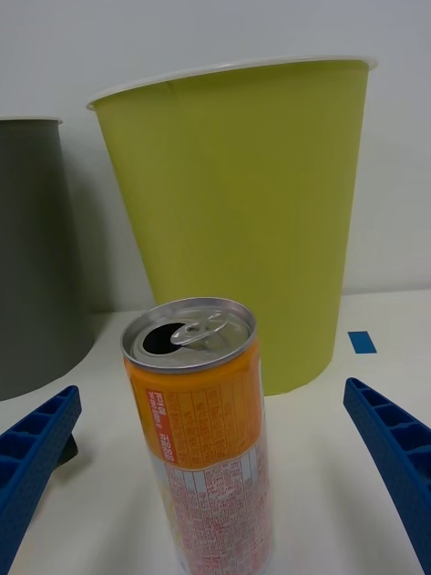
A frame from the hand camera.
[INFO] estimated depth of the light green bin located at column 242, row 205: 21.7 centimetres
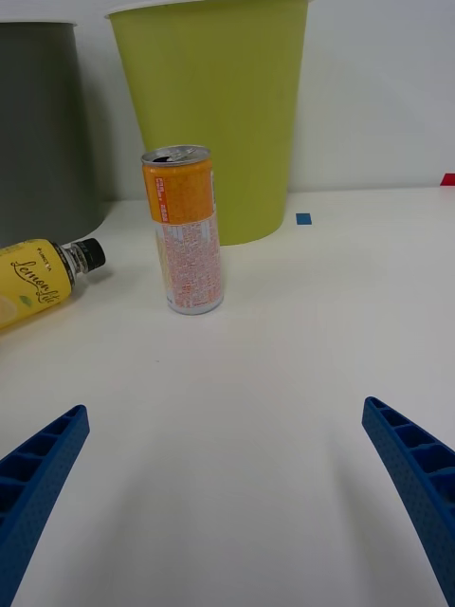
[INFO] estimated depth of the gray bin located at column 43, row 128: 40.6 centimetres
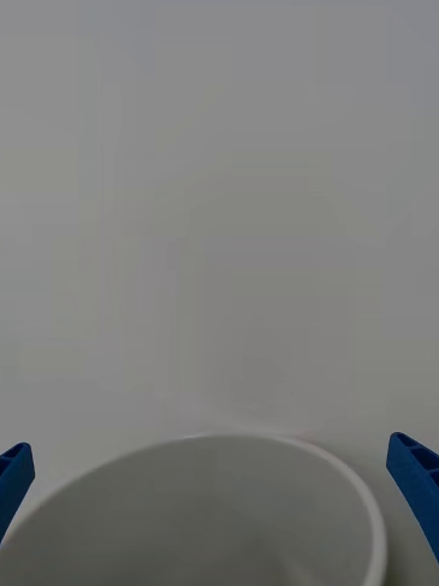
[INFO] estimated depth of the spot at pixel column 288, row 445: 29.9 centimetres
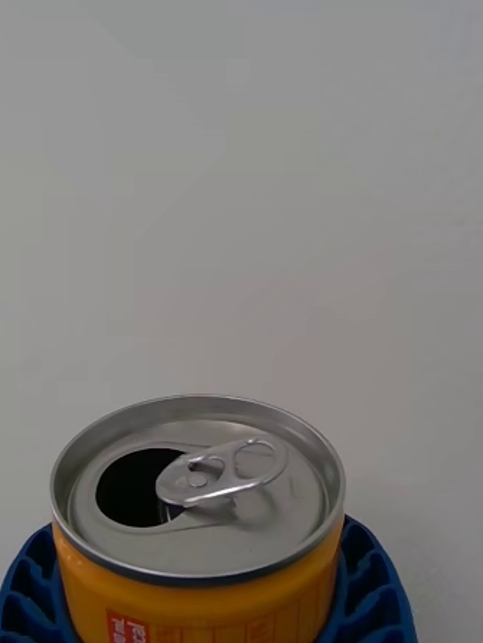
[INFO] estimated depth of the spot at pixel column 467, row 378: 17.3 centimetres
